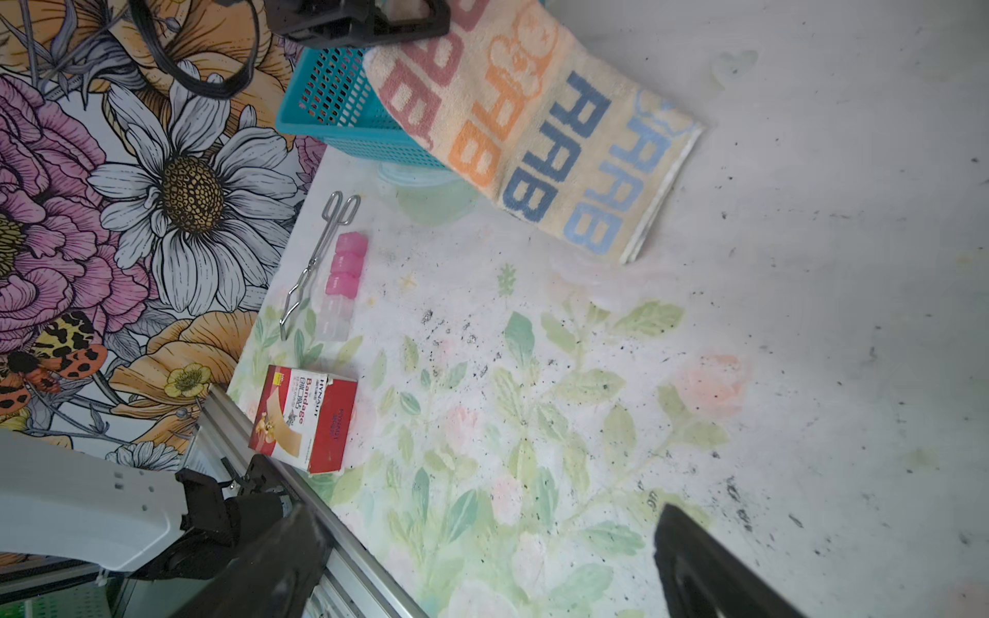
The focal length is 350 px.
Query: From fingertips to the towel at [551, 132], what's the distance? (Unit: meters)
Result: 0.285
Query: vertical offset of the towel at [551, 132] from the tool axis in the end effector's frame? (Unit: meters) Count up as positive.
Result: 0.093
